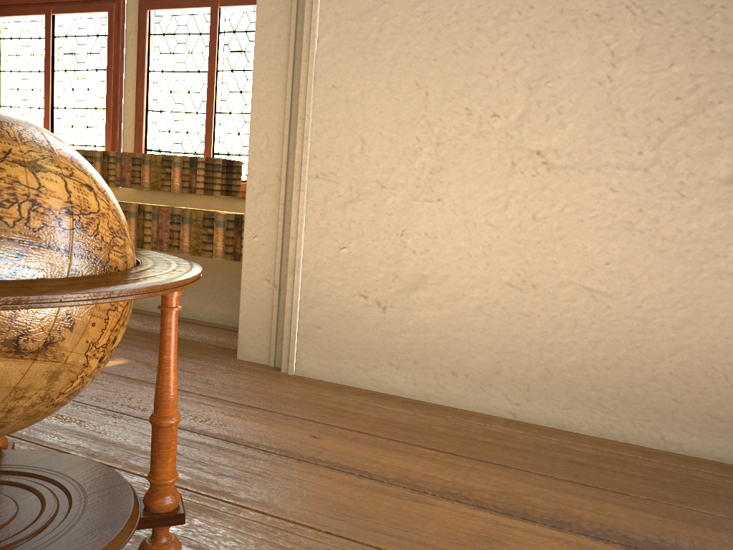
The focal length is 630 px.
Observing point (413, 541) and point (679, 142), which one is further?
point (679, 142)

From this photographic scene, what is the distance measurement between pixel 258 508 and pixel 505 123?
8.07 ft

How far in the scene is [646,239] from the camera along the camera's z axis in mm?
3399

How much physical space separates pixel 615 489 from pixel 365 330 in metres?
1.77

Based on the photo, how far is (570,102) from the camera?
3.48 metres

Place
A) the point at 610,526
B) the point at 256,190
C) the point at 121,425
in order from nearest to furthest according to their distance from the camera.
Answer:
the point at 610,526
the point at 121,425
the point at 256,190

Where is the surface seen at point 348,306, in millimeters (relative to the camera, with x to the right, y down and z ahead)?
(-114, 124, 4122)

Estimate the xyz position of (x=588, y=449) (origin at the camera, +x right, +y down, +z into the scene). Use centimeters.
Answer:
(119, 86, 339)

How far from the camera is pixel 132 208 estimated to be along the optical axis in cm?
518

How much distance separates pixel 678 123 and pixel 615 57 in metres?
0.48

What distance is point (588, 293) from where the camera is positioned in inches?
139

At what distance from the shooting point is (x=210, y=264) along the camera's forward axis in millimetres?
5723

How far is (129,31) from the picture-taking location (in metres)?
5.82

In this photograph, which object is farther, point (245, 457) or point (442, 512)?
point (245, 457)

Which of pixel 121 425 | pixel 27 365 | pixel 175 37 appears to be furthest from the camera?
pixel 175 37

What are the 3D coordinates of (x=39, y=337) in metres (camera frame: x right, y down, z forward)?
(-0.75, 0.12, 1.46)

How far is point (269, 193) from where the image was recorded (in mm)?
4374

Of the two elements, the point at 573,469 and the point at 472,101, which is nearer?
the point at 573,469

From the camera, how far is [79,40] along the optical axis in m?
6.04

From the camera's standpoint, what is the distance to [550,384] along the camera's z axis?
12.0ft

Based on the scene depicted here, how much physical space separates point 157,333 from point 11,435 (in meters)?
2.26

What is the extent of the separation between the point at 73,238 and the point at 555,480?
2360 mm

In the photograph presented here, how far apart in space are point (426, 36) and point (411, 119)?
479 millimetres
